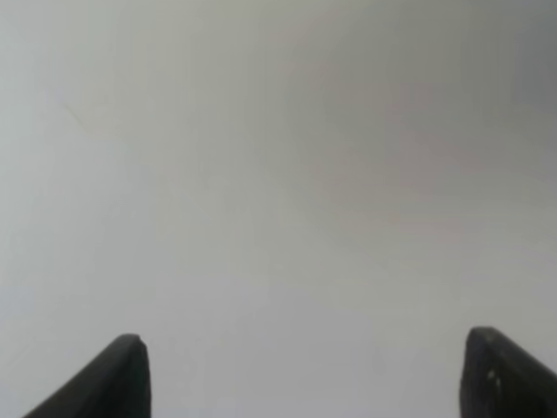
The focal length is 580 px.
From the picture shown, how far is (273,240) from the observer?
0.671 feet

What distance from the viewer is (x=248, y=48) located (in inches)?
7.07

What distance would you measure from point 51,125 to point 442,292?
152 millimetres

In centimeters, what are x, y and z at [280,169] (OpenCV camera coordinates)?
(0.1, -1.4, 19.5)

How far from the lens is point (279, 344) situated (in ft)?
0.725

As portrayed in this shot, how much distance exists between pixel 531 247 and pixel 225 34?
5.42 inches

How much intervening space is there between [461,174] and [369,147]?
1.41 inches

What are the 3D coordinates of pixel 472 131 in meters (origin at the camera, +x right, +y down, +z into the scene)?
(0.067, -0.026, 0.200)

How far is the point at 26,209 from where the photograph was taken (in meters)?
0.195

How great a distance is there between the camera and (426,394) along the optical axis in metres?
0.241

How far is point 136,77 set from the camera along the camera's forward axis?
18.4cm

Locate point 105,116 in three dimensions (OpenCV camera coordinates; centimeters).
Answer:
(-5.6, -3.0, 18.8)

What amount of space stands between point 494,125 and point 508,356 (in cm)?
12.3

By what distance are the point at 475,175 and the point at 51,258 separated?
15.1cm

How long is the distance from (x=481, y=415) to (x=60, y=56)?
152mm

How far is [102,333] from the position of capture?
209 mm

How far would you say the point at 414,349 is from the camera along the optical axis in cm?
23.1

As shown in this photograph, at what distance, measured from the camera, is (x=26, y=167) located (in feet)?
0.625
